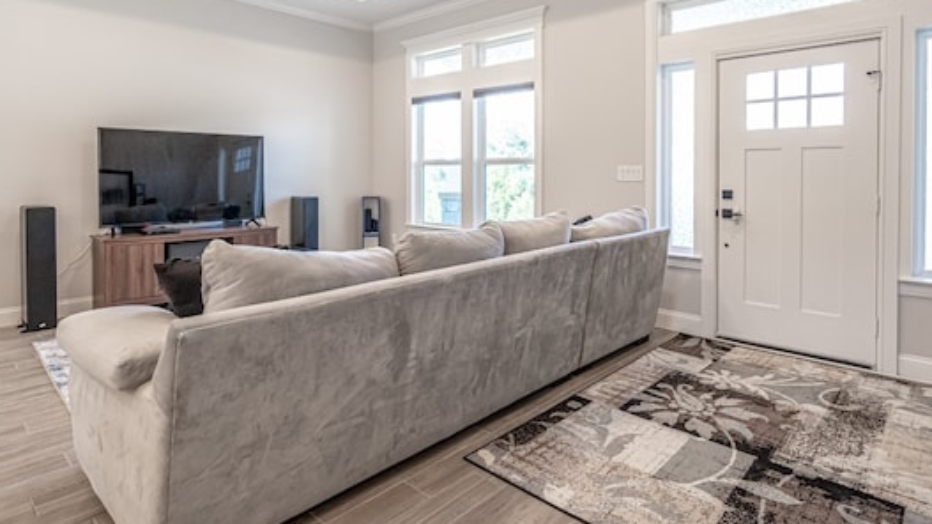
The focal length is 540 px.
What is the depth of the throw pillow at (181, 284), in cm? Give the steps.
Opposite edges: (178, 258), (178, 317)
Real size ~ 19.2 cm
Size in the image = 317 - 258 = 59 px
Distance from the camera = focal length * real size / size in the image = 540 * 19.2 / 59 = 175.7 cm
